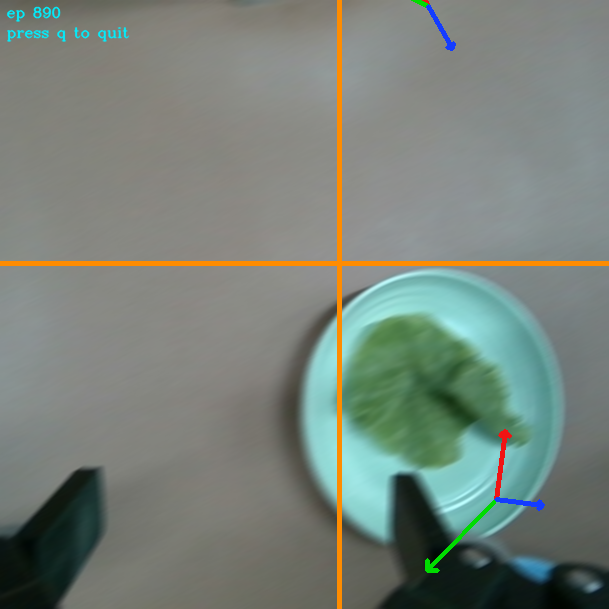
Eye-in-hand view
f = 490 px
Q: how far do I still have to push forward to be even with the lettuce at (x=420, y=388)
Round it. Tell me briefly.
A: Close to 20 cm.
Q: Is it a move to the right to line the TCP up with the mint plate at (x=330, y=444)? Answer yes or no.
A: yes
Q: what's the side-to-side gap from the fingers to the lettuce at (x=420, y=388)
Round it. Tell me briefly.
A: Should be 11 cm right.
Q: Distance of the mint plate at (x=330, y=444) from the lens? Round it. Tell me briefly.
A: That's 35 cm.
